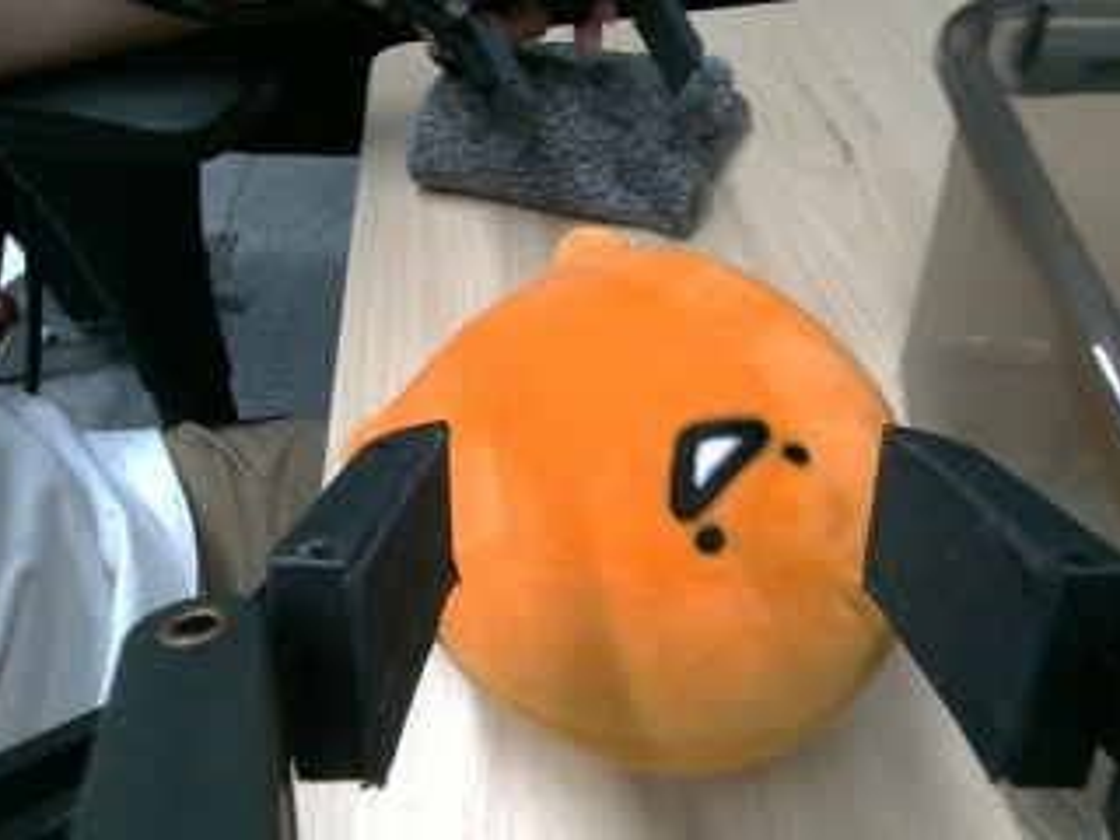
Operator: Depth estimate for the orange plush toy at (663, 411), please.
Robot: 163 millimetres.
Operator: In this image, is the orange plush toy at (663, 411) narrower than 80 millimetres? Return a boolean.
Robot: False
